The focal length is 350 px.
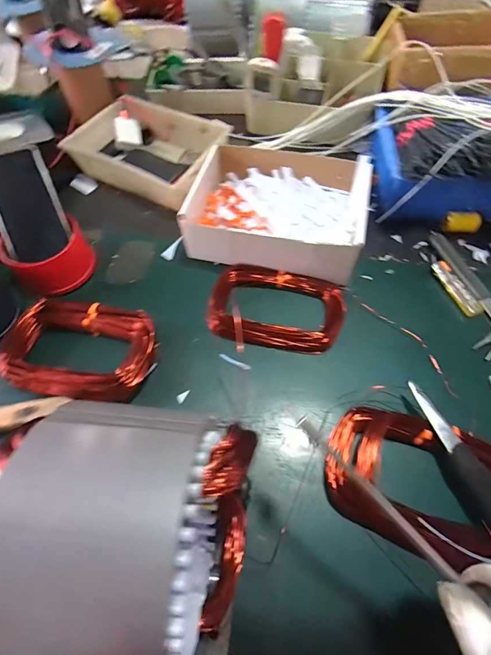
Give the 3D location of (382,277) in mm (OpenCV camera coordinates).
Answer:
(200, -73, 501)

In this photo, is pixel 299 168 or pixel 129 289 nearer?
pixel 129 289

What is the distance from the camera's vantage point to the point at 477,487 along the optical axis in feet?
1.106

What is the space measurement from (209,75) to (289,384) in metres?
0.665

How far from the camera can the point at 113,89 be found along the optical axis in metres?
0.677

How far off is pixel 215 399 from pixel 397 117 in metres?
0.508

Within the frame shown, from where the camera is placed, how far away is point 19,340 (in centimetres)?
43.4

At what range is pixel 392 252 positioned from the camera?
1.710 ft

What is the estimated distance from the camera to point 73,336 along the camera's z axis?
1.502ft

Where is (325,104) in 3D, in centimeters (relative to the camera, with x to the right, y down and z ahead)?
(14.1, -39.1, 59.8)

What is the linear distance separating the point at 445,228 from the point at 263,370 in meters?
0.355

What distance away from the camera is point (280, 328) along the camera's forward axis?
450mm

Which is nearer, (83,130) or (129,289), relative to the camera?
(129,289)

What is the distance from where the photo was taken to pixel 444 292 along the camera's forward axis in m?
0.477

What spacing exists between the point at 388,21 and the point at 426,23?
0.207ft

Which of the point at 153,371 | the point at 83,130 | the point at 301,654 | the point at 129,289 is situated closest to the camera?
the point at 301,654

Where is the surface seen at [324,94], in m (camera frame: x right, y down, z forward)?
(0.139, -0.411, 0.602)

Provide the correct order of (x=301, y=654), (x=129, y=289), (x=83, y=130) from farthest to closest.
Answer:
1. (x=83, y=130)
2. (x=129, y=289)
3. (x=301, y=654)

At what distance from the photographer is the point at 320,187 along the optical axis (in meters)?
0.541

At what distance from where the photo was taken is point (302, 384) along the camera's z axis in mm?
471

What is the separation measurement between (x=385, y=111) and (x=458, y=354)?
40.3 centimetres

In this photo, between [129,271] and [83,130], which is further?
[83,130]

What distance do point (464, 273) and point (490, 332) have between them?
9.9cm
